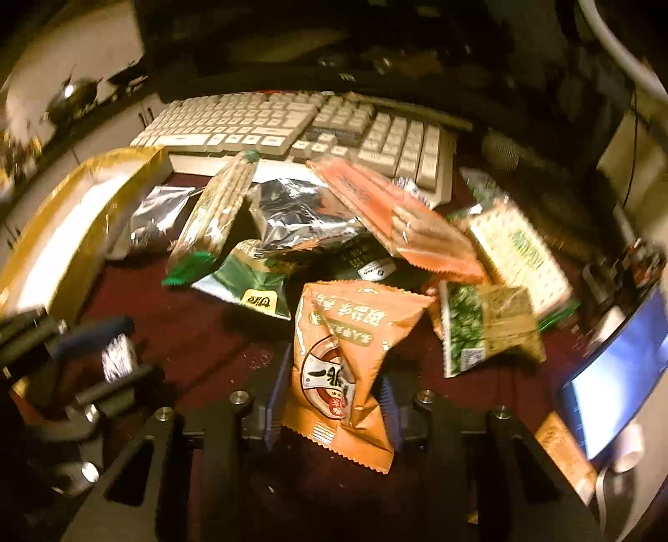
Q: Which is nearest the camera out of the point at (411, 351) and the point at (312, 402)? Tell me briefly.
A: Looks like the point at (312, 402).
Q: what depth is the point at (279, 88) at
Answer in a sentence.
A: It's about 27.6 cm away.
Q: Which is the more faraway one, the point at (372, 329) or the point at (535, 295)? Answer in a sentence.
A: That would be the point at (535, 295).
